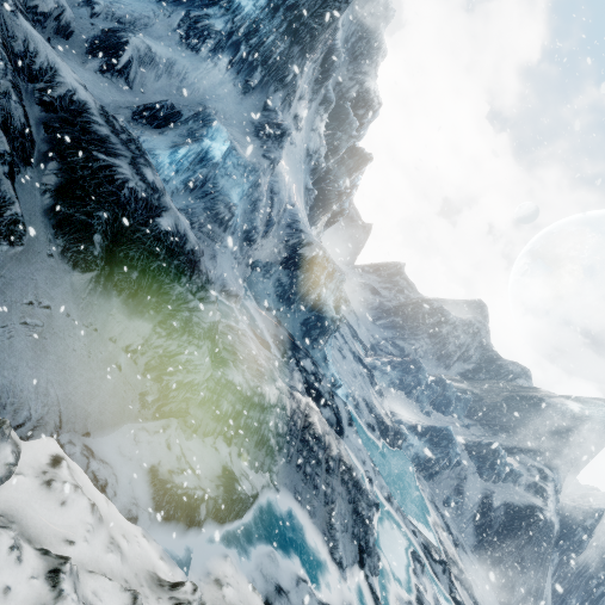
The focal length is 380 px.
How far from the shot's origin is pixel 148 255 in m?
9.80

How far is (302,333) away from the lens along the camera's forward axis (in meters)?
26.5

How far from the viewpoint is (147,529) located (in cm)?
729

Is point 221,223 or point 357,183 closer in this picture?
point 221,223

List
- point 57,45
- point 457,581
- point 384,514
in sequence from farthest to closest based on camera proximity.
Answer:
1. point 457,581
2. point 384,514
3. point 57,45

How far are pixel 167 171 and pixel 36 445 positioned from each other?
13830 millimetres

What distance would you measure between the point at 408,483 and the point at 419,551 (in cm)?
1268

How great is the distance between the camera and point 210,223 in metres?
17.7

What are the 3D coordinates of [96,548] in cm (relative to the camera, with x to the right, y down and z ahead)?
(-303, 360, 549)

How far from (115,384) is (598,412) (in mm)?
85480

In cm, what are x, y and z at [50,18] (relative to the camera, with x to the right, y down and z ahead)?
(-1043, -1173, 1570)

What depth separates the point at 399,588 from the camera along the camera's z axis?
17.8 m

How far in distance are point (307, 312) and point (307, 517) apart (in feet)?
51.0

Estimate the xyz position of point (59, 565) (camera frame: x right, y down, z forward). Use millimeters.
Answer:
(-2875, 3096, 4402)

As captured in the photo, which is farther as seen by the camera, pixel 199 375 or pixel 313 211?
pixel 313 211

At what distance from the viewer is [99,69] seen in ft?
56.0

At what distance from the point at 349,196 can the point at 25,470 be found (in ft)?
147

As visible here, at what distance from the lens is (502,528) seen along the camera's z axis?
1843 inches

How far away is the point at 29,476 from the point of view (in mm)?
5451

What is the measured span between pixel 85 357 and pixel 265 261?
18.1 metres

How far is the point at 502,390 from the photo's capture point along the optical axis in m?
70.4

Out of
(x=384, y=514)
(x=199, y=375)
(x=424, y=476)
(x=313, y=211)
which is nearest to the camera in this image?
(x=199, y=375)

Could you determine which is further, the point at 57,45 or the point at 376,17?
the point at 376,17
